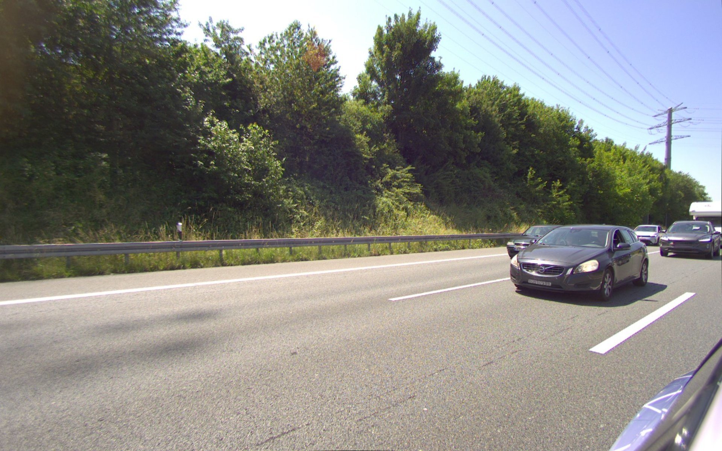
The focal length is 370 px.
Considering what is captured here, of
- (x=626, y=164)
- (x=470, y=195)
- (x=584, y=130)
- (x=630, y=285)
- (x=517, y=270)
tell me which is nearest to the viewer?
(x=517, y=270)

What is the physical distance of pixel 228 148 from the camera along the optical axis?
54.0ft

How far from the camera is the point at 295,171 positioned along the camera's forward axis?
23.2 metres

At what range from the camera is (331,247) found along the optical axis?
51.5 feet

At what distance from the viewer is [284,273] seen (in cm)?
1037

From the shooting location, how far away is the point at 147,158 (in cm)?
1825

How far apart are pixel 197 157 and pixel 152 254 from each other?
5769 mm

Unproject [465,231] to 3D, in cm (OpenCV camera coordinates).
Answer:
(724, 65, 2473)

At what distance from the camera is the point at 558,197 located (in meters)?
38.2

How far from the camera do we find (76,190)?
14116mm

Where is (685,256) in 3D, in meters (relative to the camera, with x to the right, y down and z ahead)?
(14.51, 1.51, 16.44)

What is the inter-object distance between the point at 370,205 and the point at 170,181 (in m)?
10.6

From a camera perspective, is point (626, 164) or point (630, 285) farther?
point (626, 164)

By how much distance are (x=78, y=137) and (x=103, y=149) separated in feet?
6.98

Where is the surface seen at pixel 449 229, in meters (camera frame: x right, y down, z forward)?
(5.83, 0.51, 23.35)

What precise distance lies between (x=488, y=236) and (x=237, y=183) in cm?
1484

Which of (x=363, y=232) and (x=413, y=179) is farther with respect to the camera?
(x=413, y=179)

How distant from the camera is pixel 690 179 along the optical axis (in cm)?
7239

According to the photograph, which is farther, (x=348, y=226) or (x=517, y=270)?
(x=348, y=226)

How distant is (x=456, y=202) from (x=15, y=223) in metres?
27.7

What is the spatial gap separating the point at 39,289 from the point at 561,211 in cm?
4225

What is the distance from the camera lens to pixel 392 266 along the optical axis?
12060mm

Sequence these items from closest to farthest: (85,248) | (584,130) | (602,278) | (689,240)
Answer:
(602,278)
(85,248)
(689,240)
(584,130)
